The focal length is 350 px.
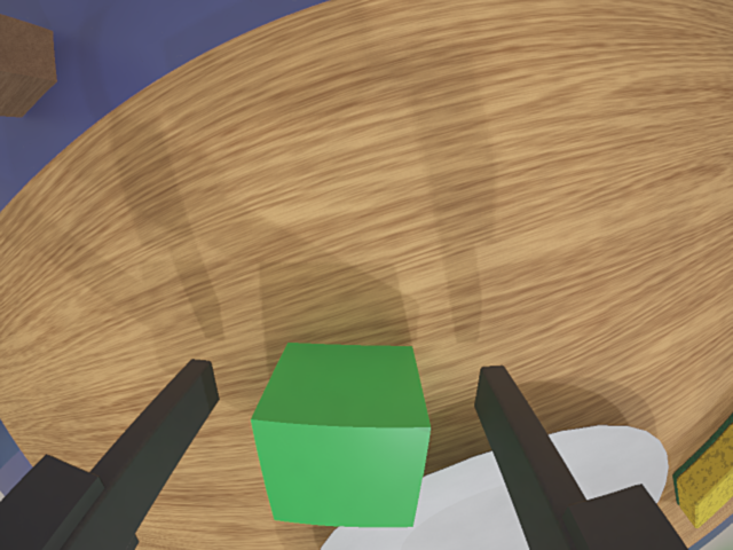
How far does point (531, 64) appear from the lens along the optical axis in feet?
0.327

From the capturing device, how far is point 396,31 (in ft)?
0.323

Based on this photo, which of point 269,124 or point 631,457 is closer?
point 269,124

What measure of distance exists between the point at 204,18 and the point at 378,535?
3.925ft

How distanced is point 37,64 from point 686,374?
5.438 feet

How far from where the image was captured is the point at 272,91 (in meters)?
0.105

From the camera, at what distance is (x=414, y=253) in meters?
0.119

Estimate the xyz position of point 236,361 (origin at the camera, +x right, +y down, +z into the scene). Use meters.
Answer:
(-0.053, 0.035, 0.132)

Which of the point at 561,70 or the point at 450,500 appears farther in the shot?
the point at 450,500

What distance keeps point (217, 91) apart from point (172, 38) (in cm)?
108.7

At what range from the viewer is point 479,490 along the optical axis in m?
0.145

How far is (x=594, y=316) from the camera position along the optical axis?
125 mm

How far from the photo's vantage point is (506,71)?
0.332 feet

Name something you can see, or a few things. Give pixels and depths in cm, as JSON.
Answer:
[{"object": "block", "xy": [343, 435], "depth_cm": 8.4}]

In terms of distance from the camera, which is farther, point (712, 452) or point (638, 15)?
point (712, 452)

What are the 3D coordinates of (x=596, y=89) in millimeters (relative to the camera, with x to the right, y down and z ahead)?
(88, -71, 101)

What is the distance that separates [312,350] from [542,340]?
9.1 cm

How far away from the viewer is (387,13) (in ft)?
0.317
